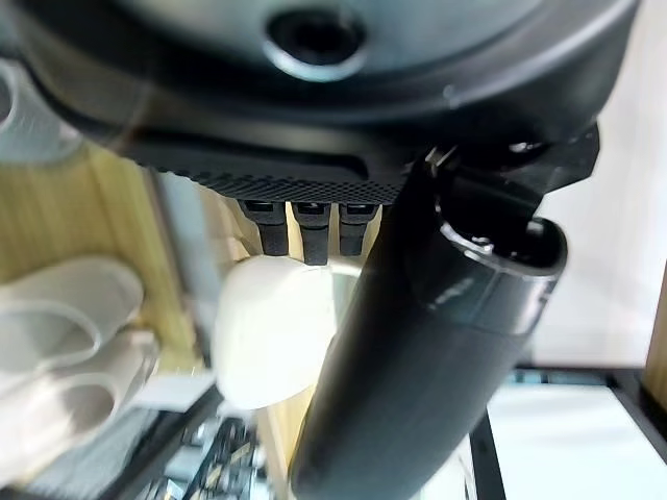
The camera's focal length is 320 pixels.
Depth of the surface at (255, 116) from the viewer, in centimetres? It's about 5.0 centimetres away.
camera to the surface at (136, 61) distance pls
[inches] 1.7 inches.
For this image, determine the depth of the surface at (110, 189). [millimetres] Its depth is about 434 millimetres.
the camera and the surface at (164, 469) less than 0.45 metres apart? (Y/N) Y
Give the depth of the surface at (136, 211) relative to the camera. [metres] 0.444 metres or so.
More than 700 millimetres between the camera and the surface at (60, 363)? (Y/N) N
